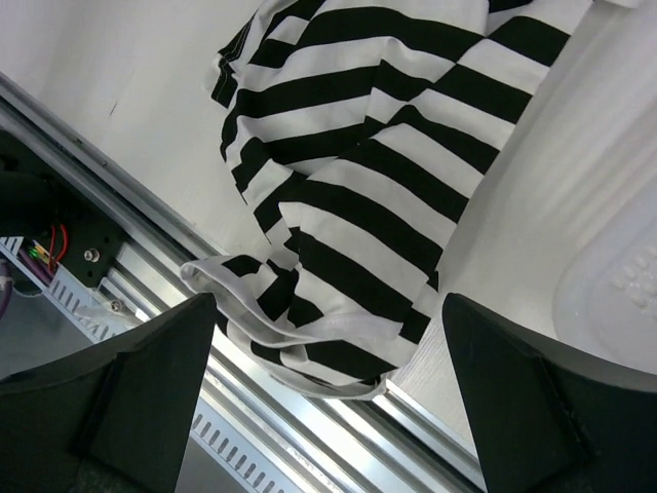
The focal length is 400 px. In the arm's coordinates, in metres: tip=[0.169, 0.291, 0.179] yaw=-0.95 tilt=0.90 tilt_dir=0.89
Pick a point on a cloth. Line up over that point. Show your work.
Cloth: pixel (375, 110)
Where the gripper would land: (381, 280)
Offset right in the image: about -0.014 m
Offset up in the image: about 0.117 m
Image right, in the arm's axes = (cos(yaw), sin(yaw)) = (cos(-0.95), sin(-0.95)) = (0.582, -0.813)
Image up, in the arm's axes = (-sin(yaw), cos(yaw)) = (0.813, 0.582)
Move = offset right * image right + offset up * image up = -0.014 * (0.582, -0.813) + 0.117 * (0.813, 0.582) = (0.087, 0.079) m
Target = tip + move = (0.169, 0.291) + (0.087, 0.079) = (0.256, 0.370) m
Distance to move = sqrt(0.087^2 + 0.079^2) = 0.118 m
Already lined up (within 0.02 m)? 0.118 >= 0.02, so no
